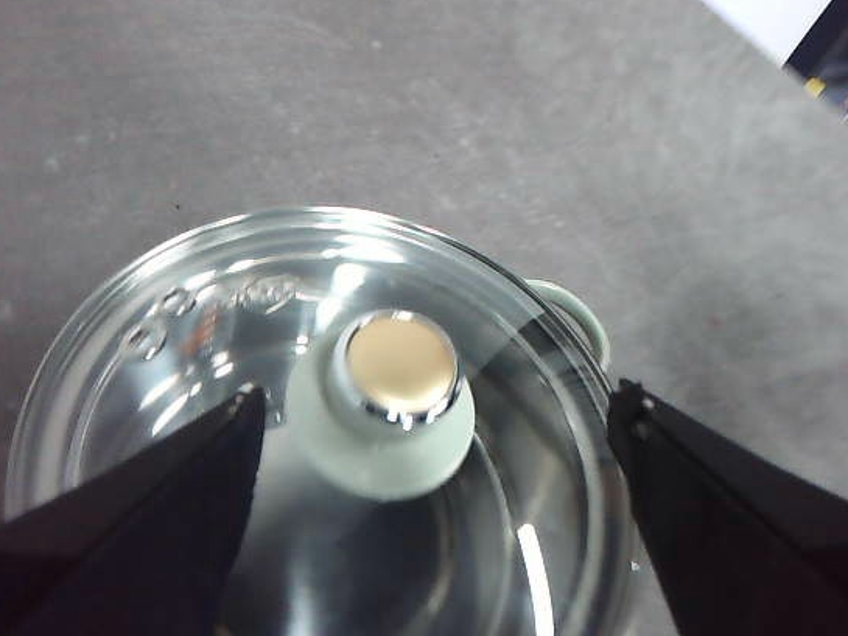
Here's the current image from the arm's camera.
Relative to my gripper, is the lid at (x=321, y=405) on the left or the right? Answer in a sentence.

To center on the lid at (x=321, y=405), the arm must translate left.

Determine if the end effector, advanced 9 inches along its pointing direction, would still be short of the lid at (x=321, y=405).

no

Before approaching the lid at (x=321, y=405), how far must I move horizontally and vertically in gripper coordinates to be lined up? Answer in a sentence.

To center the lid at (x=321, y=405) on the tool axis, the gripper moves 1.6 inches to the left and 2.5 inches down.

